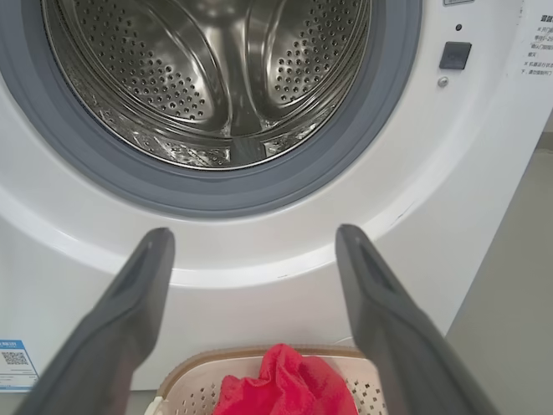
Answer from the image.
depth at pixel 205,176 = 42 centimetres.
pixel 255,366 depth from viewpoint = 50 centimetres.
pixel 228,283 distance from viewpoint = 47 centimetres.
